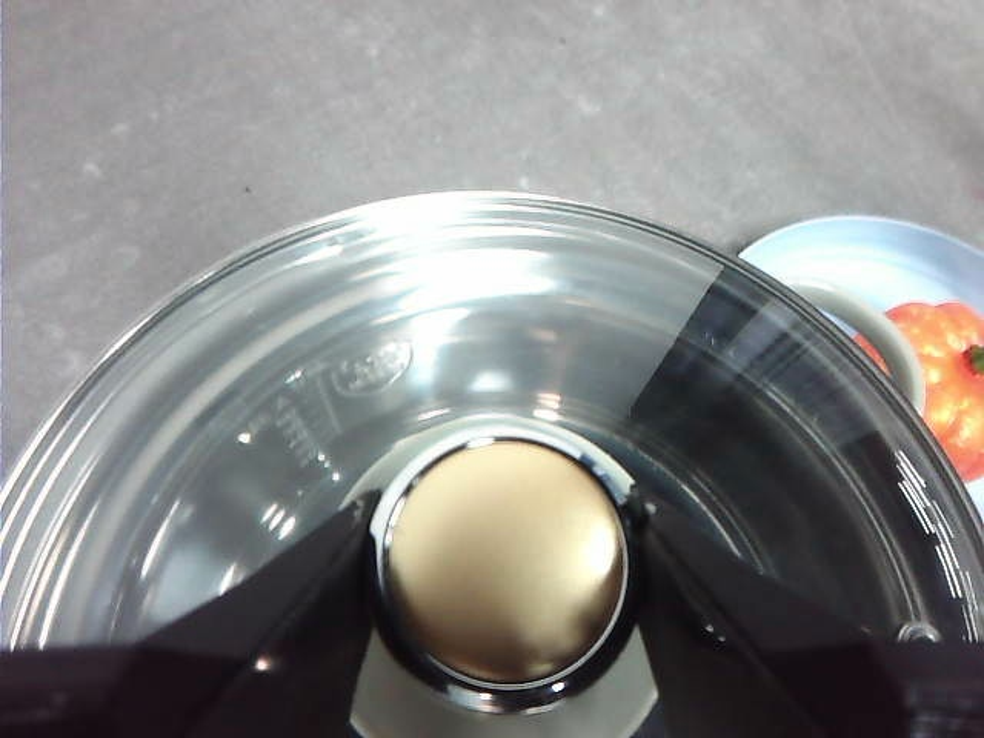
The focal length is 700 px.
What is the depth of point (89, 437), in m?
0.18
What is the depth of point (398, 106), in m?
0.43
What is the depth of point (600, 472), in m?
0.11
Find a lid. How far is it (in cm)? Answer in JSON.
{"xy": [394, 322], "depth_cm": 20.8}
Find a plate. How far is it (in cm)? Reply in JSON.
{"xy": [894, 262], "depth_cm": 38.1}
